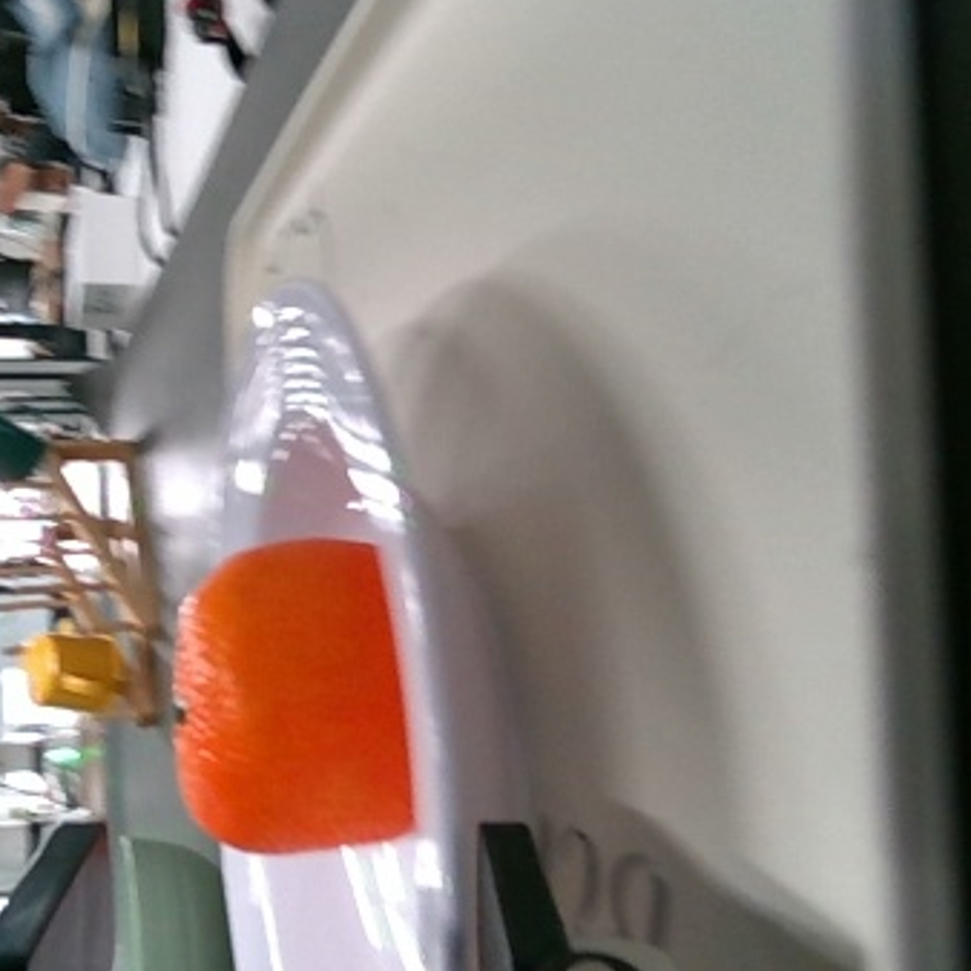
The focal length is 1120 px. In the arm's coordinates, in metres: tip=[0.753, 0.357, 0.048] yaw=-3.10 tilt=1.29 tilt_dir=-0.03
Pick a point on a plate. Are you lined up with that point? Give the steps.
Plate: pixel (438, 642)
Spot straight below the gripper: (595, 862)
Offset right in the image ≈ 0.004 m
Offset up in the image ≈ 0.038 m
Image right, in the arm's axes = (cos(yaw), sin(yaw)) = (cos(-3.10), sin(-3.10)) = (-0.999, -0.042)
Image up, in the arm's axes = (-sin(yaw), cos(yaw)) = (0.042, -0.999)
Move = offset right × image right + offset up × image up = 0.004 × (-0.999, -0.042) + 0.038 × (0.042, -0.999) = (-0.002, -0.038) m
New position = tip + move = (0.753, 0.357) + (-0.002, -0.038) = (0.751, 0.319) m
Length of the move = √((-0.002)² + (-0.038)²) = 0.038 m
Lined up (within 0.02 m)? 0.038 ≥ 0.02, so no
